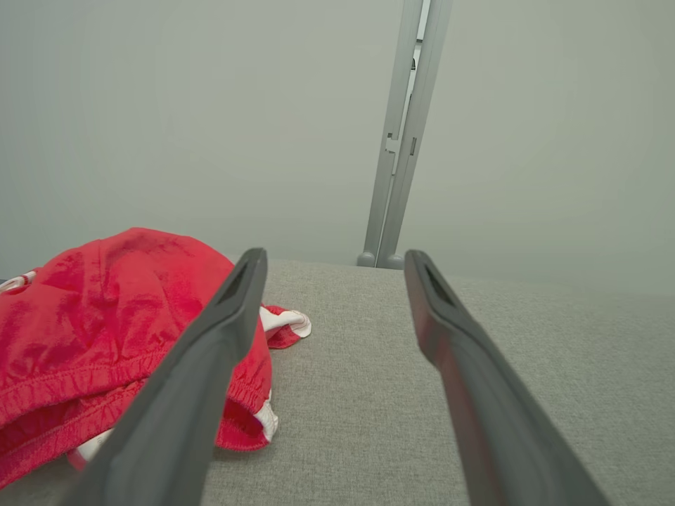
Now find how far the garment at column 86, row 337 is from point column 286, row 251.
roughly 0.571 m

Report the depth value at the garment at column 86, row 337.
roughly 0.200 m

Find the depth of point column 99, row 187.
roughly 0.692 m

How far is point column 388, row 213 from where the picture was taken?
roughly 0.732 m

